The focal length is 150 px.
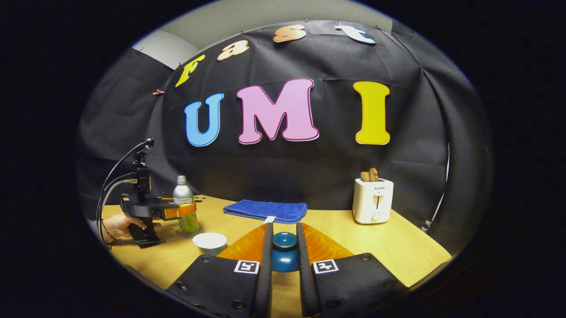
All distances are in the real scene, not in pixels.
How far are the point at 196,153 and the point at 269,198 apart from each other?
0.55 metres

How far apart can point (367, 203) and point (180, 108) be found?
1279 millimetres

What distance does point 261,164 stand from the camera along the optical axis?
26.47 inches

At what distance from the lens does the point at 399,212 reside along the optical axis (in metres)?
0.46

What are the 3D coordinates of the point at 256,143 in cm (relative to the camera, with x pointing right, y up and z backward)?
(-13.5, 10.2, -65.9)

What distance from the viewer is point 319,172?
23.81 inches

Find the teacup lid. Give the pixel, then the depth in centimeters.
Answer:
(284, 252), 9.0 centimeters

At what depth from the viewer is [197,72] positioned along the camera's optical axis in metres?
0.72

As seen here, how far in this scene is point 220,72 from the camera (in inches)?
25.91

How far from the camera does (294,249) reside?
0.312 ft

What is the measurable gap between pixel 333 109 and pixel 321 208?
0.51 metres

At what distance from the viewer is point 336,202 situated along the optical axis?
23.85 inches

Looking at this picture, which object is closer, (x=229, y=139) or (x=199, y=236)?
(x=199, y=236)

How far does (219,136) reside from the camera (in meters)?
0.71

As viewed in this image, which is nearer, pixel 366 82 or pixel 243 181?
pixel 366 82

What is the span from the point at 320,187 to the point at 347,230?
0.27m

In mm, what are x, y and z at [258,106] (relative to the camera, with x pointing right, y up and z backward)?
(-127, 302, -619)

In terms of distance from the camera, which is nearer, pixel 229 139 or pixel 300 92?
pixel 300 92
